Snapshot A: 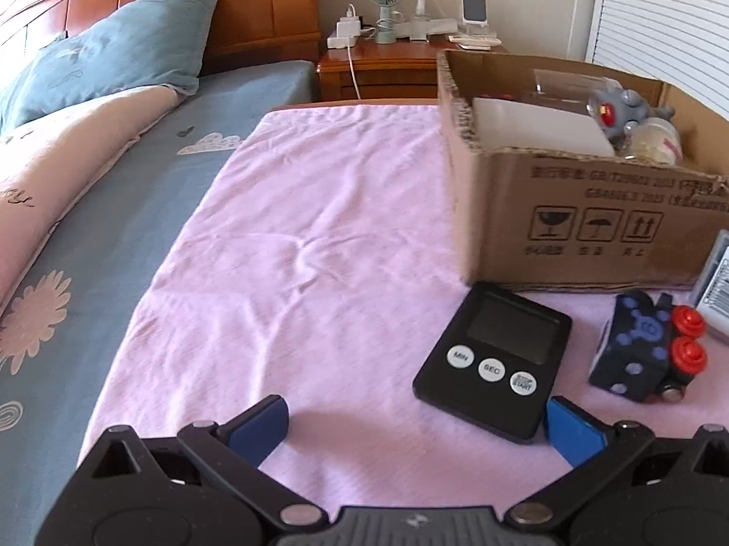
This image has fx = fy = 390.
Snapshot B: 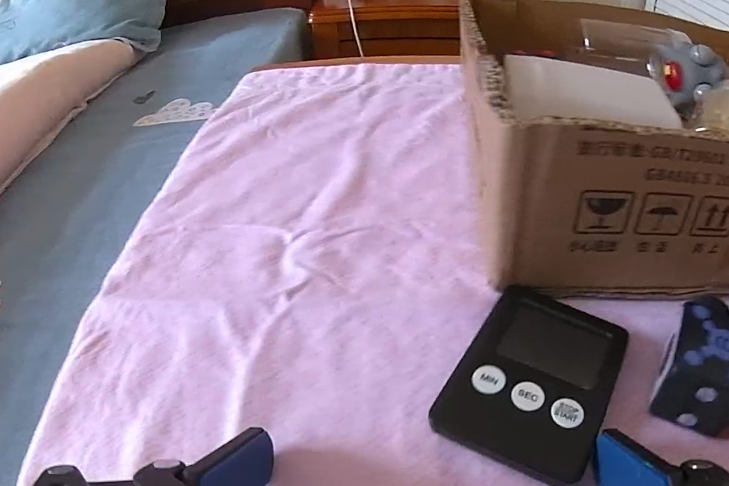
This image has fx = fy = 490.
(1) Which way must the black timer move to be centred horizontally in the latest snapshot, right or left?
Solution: left
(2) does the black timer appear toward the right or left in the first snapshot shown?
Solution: right
